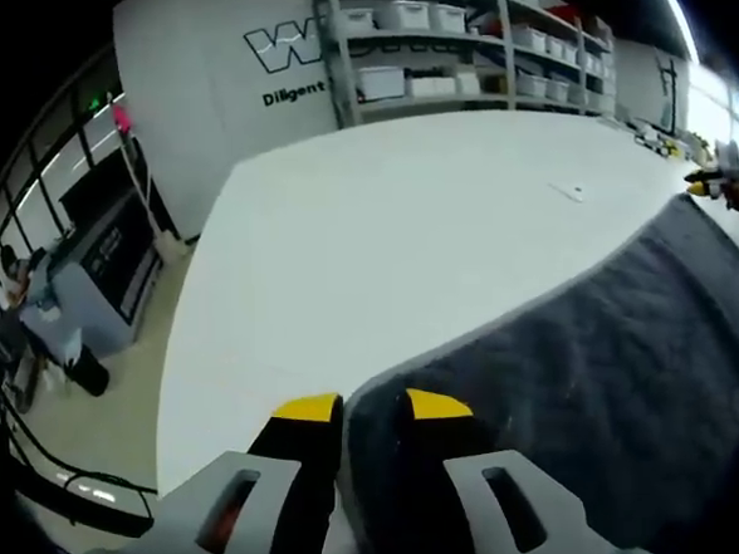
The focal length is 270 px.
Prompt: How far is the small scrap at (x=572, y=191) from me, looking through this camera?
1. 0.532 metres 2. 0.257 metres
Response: 2

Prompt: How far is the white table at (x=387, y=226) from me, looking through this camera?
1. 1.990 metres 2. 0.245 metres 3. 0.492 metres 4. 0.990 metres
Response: 2

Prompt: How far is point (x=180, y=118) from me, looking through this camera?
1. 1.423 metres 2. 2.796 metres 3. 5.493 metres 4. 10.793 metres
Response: 1

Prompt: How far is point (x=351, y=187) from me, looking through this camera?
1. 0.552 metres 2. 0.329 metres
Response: 2

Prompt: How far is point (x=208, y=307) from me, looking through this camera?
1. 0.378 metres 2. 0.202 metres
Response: 2

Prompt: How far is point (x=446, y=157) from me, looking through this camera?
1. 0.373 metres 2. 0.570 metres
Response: 1

